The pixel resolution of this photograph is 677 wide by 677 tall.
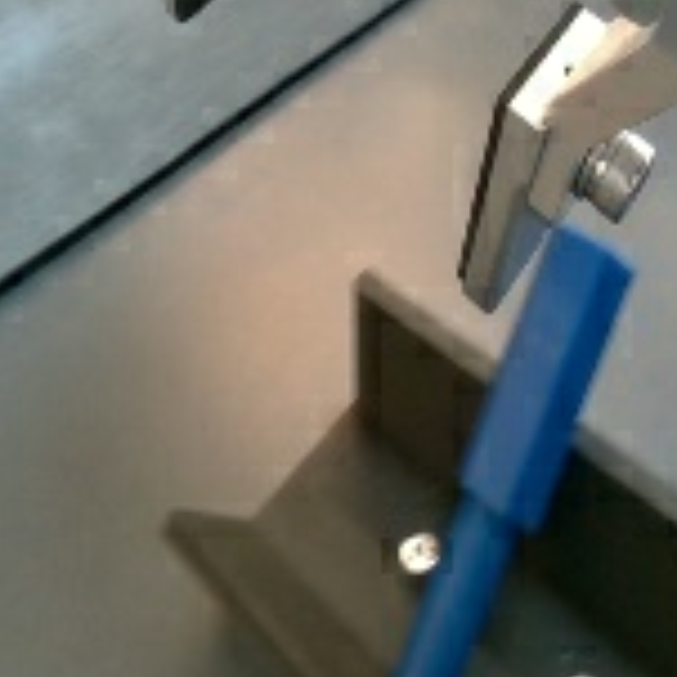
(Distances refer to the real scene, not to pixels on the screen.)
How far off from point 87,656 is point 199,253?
142 mm

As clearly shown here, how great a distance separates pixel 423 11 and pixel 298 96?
111 millimetres

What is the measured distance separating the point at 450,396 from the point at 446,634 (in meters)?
0.05

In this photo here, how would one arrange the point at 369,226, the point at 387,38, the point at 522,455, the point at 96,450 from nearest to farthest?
the point at 522,455 → the point at 96,450 → the point at 369,226 → the point at 387,38

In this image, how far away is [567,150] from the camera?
0.341 feet

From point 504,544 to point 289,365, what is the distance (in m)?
0.12

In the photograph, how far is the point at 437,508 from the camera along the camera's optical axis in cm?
22.8

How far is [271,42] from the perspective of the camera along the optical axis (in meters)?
0.38

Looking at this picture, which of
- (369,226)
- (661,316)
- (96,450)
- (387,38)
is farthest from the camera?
(387,38)

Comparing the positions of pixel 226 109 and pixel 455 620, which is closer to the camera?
pixel 455 620

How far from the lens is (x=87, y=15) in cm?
32.8

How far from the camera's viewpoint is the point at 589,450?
187mm

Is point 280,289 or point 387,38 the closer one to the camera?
point 280,289

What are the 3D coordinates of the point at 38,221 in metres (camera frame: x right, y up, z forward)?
(-0.134, 0.039, 0.303)

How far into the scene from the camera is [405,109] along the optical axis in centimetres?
37.4

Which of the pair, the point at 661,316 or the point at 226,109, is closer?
the point at 661,316

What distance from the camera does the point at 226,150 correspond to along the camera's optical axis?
35.7cm

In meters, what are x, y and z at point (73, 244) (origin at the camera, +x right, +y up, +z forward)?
(-0.123, 0.033, 0.317)

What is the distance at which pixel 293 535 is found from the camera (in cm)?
22.3

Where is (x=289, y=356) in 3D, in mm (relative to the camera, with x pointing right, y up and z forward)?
(-20, -5, 276)

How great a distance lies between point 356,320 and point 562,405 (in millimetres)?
77

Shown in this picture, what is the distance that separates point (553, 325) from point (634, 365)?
0.11 metres

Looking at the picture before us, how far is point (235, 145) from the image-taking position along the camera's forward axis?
35.9cm
